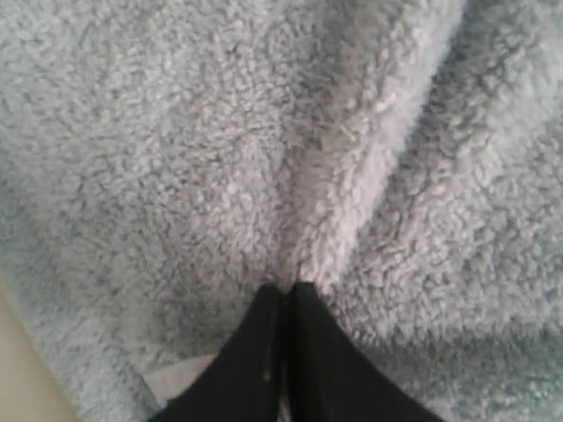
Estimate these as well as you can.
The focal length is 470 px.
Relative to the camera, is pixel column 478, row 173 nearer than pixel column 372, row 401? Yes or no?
no
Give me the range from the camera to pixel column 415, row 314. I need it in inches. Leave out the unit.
4.3
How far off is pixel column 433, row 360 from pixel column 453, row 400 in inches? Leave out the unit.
0.4
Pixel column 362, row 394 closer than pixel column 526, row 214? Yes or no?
yes
